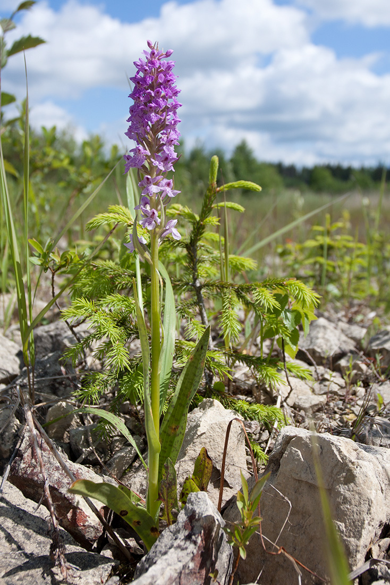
How big is the purple orchid flower spike at (153, 139) along its longest side? Reply in plain English.
It measures roughly 11.3 cm.
How big is the green stem at (155, 375) along its longest side? Reply in plain English.
It measures roughly 16.2 cm.
How far is the dark-spotted leaf at (120, 507) from me, looking through this camera? Reply in plain English.
It's roughly 27.8 cm from the lens.
In the real world, how wide is the purple orchid flower spike at (153, 139)? Reply in plain English.
I'd say 2.8 cm.
